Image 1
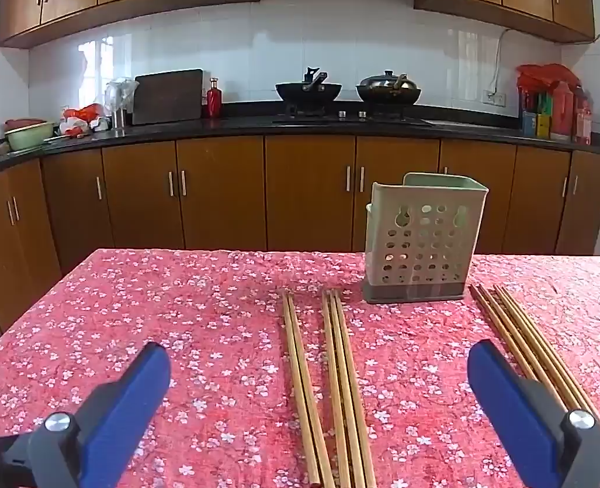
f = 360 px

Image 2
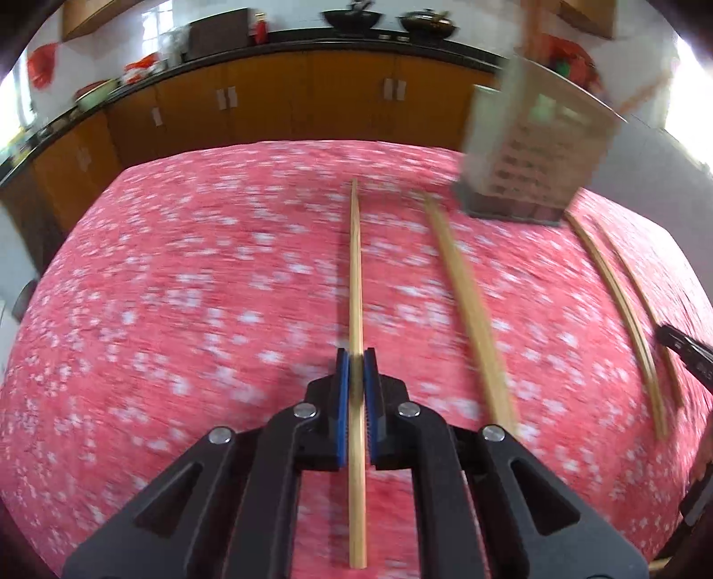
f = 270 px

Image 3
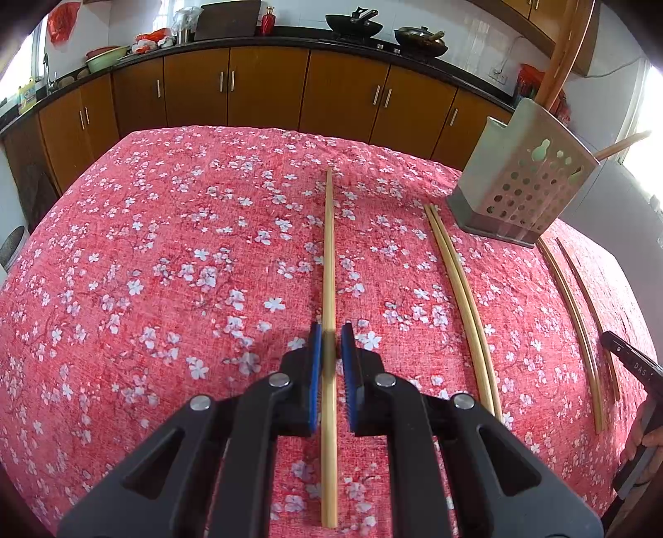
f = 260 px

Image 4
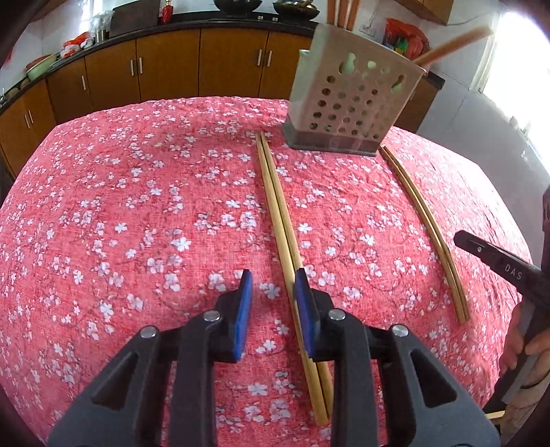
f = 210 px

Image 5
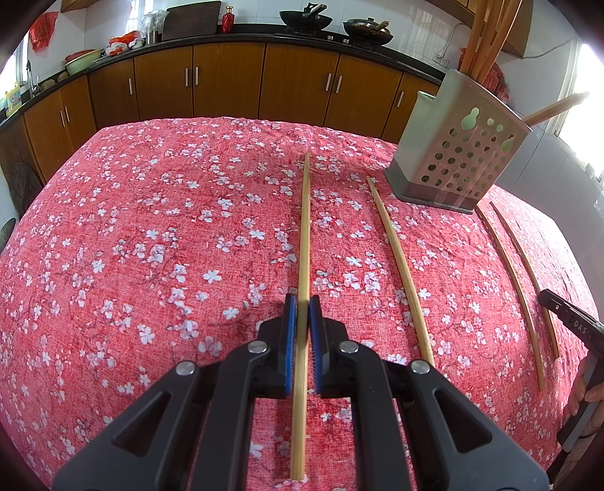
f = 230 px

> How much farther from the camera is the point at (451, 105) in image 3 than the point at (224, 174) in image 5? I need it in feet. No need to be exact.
3 feet
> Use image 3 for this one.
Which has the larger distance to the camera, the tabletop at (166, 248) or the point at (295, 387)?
The tabletop at (166, 248)
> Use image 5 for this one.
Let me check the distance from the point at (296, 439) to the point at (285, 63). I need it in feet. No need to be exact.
4 feet
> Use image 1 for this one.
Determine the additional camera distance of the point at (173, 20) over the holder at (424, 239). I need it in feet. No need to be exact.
4 feet
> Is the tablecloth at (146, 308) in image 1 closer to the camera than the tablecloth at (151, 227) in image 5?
No
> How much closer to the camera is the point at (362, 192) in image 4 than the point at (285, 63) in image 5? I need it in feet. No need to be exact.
2 feet
